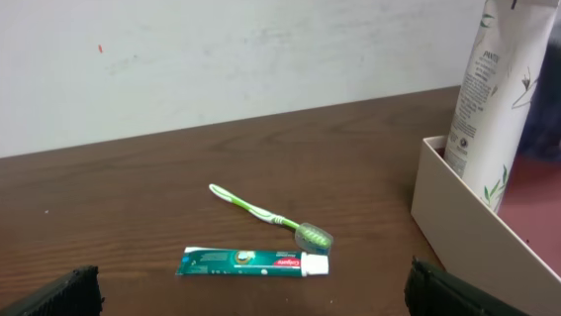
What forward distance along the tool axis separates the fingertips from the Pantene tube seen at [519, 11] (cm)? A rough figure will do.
15 cm

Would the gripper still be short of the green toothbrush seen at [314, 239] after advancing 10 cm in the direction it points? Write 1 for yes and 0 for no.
1

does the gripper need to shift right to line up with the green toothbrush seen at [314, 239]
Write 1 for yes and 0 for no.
1

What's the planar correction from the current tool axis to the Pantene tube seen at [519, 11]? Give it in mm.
right 171 mm / up 71 mm

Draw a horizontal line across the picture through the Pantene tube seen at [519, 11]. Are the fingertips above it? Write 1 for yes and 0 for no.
0

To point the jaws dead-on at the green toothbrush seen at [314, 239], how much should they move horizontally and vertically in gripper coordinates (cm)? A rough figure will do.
right 6 cm / down 13 cm

